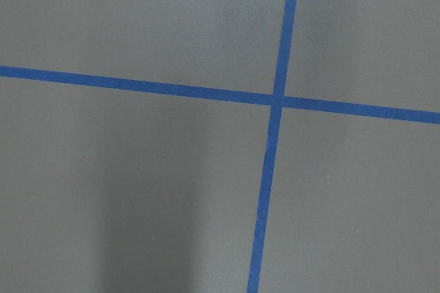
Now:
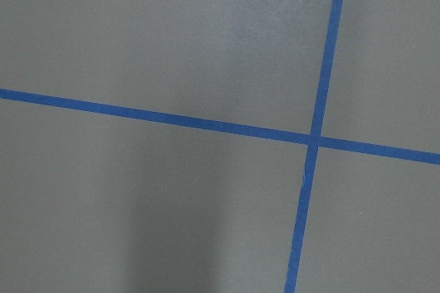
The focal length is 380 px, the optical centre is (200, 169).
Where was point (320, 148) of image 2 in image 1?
[283, 109]
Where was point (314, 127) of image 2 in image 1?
[277, 87]
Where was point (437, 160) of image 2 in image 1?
[408, 117]
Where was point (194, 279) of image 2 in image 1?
[155, 254]
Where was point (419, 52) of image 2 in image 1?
[387, 0]
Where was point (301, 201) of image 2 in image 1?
[265, 166]
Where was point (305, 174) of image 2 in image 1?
[269, 138]
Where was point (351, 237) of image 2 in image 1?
[319, 202]
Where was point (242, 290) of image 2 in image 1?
[207, 263]
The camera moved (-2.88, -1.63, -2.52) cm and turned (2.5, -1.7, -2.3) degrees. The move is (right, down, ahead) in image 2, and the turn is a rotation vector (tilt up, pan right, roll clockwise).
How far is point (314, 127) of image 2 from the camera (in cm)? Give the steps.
Same point in image 1: (277, 87)
Lens distortion: small
Corrected for the turn = (277, 87) rotated by (-2.5, 1.7, 2.3) degrees = (291, 107)
Disparity in x = 291 - 314 = -23 px
Pixels from centre = 291 - 200 = 91 px
Depth = (focal length · move right - pixels from centre · move ahead) / disparity = (380 · (-2.88) - 91 · (-2.52)) / (-23) = (-1094.4 - (-229.32)) / (-23) = -865.08 / (-23) = 37.6 cm
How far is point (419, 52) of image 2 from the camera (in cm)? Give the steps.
Same point in image 1: (387, 0)
Lens distortion: small
Corrected for the turn = (387, 0) rotated by (-2.5, 1.7, 2.3) degrees = (404, 25)
Disparity in y = 25 - 52 = -27 px
Pixels from centre = 25 - 169 = -144 px
Depth = (focal length · move down - pixels from centre · move ahead) / disparity = (380 · (-1.63) - (-144) · (-2.52)) / (-27) = (-619.4 - 362.88) / (-27) = -982.28 / (-27) = 36.4 cm
